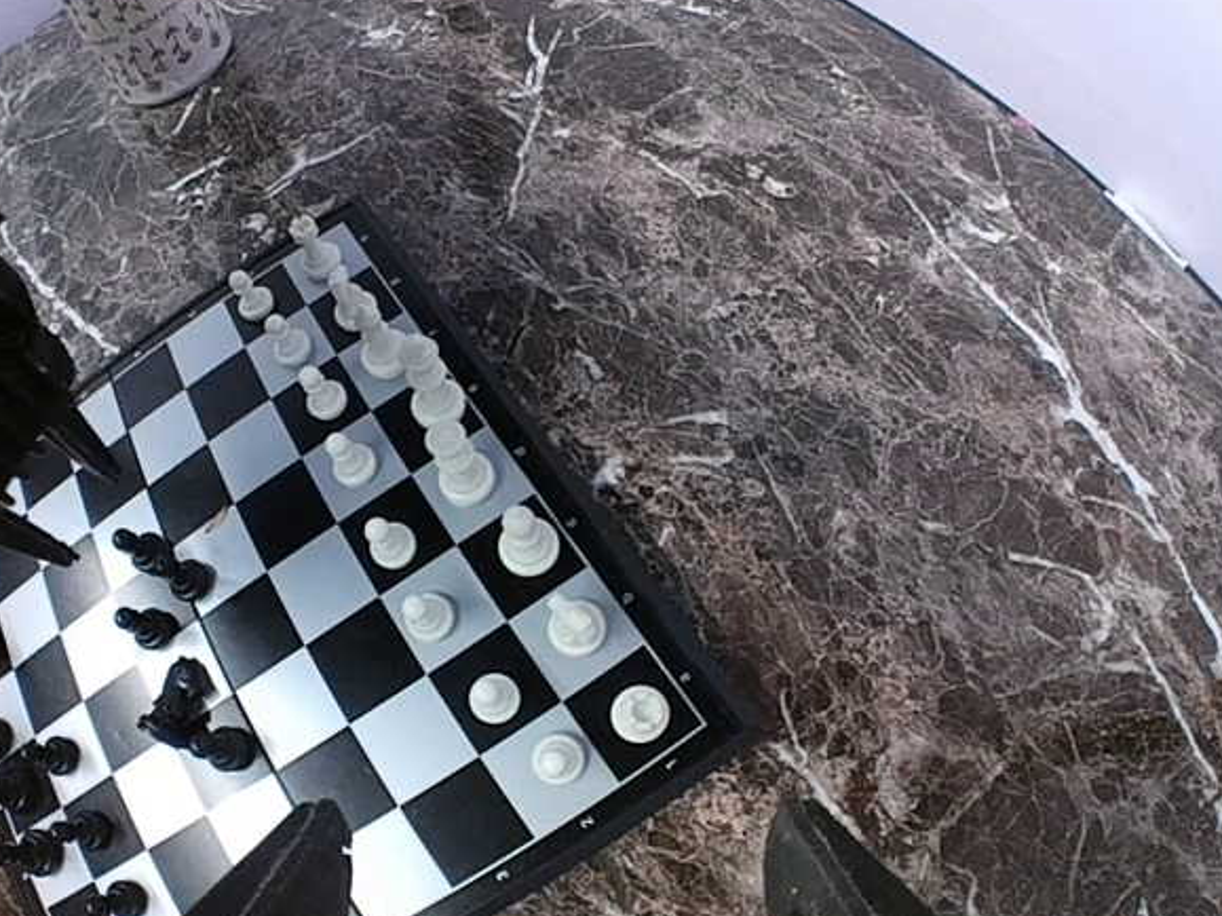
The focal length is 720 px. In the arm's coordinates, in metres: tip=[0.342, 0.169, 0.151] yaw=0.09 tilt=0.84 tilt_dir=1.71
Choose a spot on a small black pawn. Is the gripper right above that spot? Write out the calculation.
Small black pawn: at (125, 898)
Going straight down, the gripper lands at: (582, 798)
Gap right in the image: about -0.161 m
Gap up in the image: about -0.052 m
Image right, in the arm's axes = (cos(yaw), sin(yaw)) = (cos(0.09), sin(0.09)) = (0.996, 0.090)
Image up, in the arm's axes = (-sin(yaw), cos(yaw)) = (-0.090, 0.996)
Move = gap right * image right + gap up * image up = -0.161 * (0.996, 0.090) + (-0.052) * (-0.090, 0.996) = (-0.156, -0.066) m
New position = tip + move = (0.342, 0.169) + (-0.156, -0.066) = (0.186, 0.103) m
Distance to move = sqrt((-0.156)^2 + (-0.066)^2) = 0.169 m
Lined up (within 0.02 m)? 0.169 >= 0.02, so no
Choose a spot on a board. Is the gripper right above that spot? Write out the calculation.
Board: at (355, 712)
Going straight down, the gripper lands at: (582, 798)
Gap right in the image: about -0.074 m
Gap up in the image: about 0.026 m
Image right, in the arm's axes = (cos(yaw), sin(yaw)) = (cos(0.09), sin(0.09)) = (0.996, 0.090)
Image up, in the arm's axes = (-sin(yaw), cos(yaw)) = (-0.090, 0.996)
Move = gap right * image right + gap up * image up = -0.074 * (0.996, 0.090) + 0.026 * (-0.090, 0.996) = (-0.076, 0.019) m
New position = tip + move = (0.342, 0.169) + (-0.076, 0.019) = (0.266, 0.188) m
Distance to move = sqrt((-0.076)^2 + 0.019^2) = 0.078 m
Lined up (within 0.02 m)? 0.078 >= 0.02, so no
